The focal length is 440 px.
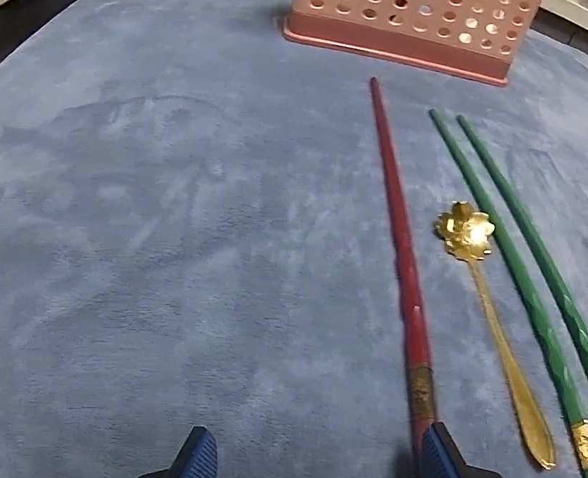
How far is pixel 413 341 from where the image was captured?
148mm

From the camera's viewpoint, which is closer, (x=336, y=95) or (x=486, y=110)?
(x=336, y=95)

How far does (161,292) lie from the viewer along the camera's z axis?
15.0 cm

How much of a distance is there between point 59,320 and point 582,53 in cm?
70.1

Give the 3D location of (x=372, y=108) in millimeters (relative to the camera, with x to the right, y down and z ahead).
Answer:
(45, -79, 252)

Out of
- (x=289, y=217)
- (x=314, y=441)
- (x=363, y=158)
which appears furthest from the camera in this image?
(x=363, y=158)

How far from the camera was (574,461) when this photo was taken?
123 millimetres

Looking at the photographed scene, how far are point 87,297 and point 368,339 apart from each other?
0.102 metres

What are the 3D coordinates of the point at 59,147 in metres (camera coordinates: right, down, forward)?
(-0.120, -0.051, 0.200)

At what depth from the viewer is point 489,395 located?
139 millimetres

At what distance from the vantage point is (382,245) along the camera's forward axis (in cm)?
17.9

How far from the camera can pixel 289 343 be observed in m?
0.144

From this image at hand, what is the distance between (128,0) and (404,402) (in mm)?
408

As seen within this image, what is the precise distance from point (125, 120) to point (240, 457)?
0.179 meters

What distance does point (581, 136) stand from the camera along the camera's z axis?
0.296 metres

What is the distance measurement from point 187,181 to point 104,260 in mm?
53

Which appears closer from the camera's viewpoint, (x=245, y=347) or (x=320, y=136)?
(x=245, y=347)

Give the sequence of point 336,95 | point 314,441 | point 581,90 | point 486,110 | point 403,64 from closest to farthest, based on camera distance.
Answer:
point 314,441, point 336,95, point 486,110, point 403,64, point 581,90

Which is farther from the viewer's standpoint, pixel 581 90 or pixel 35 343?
pixel 581 90

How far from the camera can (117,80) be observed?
0.811 ft

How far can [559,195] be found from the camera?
23.1 cm

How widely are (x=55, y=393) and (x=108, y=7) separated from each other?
35.7 cm

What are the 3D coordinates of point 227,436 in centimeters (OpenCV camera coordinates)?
(-2.1, 5.8, 12.0)
